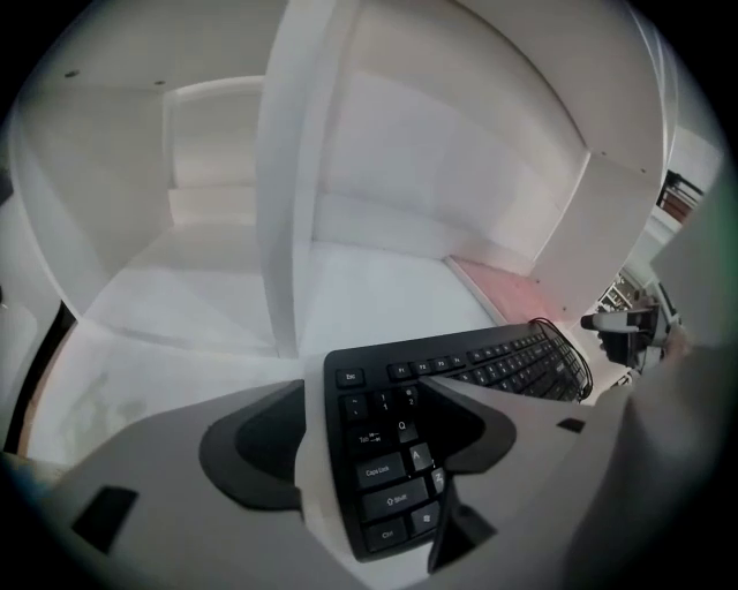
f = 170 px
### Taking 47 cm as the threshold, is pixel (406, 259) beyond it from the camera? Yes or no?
no

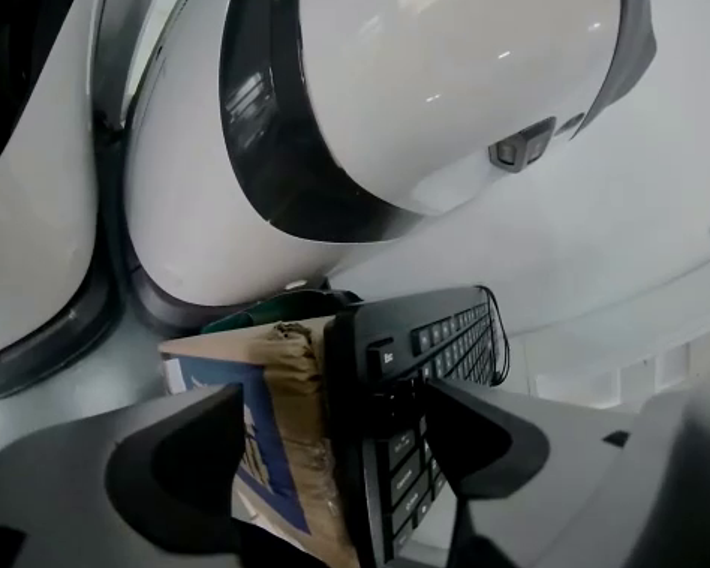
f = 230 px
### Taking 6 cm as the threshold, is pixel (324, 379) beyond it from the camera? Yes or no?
yes

